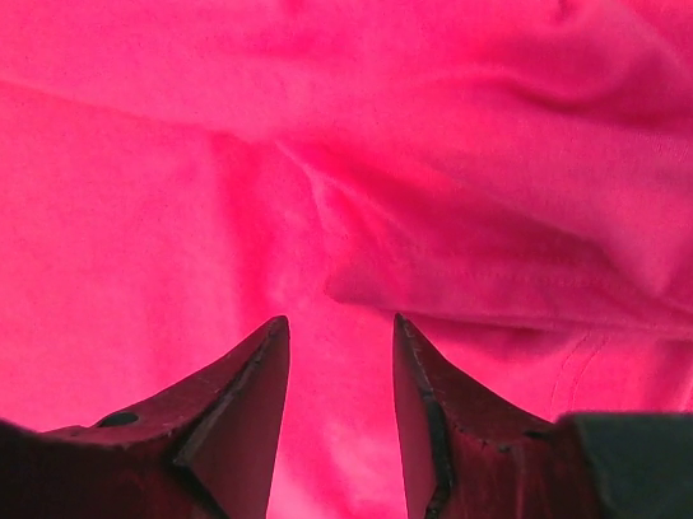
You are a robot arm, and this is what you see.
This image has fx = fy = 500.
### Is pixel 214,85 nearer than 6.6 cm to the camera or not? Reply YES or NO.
NO.

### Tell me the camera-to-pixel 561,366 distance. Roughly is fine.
18 cm.

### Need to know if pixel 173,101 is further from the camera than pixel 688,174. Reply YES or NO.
YES.

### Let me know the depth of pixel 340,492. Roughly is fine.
22 cm.

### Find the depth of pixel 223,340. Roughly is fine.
19 cm.

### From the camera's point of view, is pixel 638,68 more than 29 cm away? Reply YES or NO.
NO.

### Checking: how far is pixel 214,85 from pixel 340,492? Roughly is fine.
17 cm.

